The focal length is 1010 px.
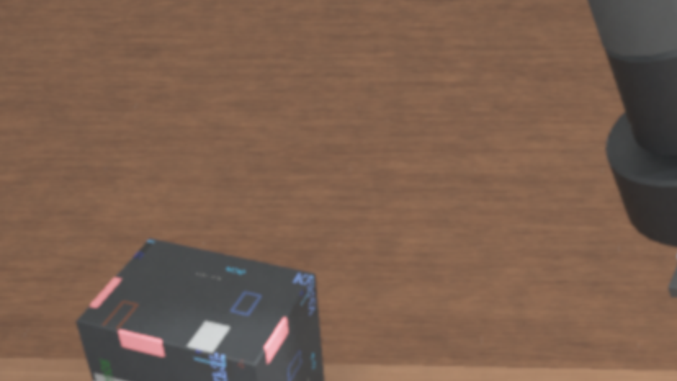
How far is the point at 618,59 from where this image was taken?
14.37 inches

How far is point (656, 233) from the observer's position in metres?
0.392

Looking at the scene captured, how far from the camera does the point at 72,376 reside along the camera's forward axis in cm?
64.8

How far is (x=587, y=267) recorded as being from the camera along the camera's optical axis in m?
2.101

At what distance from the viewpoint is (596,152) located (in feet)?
8.083

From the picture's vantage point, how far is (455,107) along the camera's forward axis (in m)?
2.679

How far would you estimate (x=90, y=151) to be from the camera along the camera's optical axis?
2584 millimetres

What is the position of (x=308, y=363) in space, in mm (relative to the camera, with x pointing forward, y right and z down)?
(481, -15, 83)

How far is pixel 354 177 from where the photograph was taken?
7.962 ft

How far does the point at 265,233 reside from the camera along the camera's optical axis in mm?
2260
